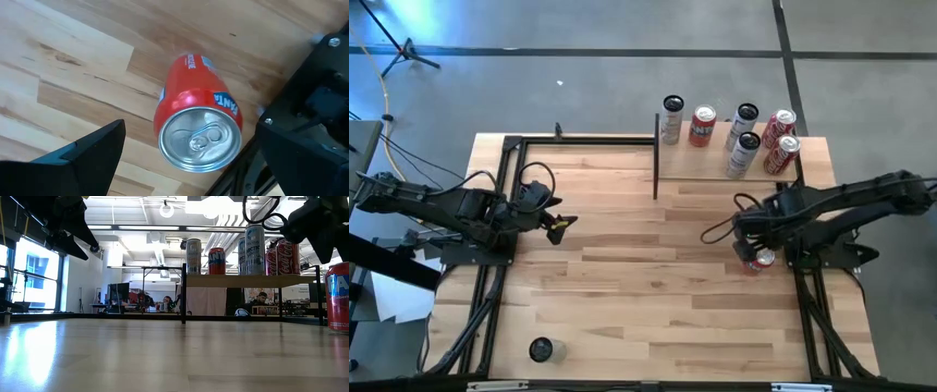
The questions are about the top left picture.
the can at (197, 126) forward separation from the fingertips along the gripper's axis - 1.0cm
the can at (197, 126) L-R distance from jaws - right by 0.3cm
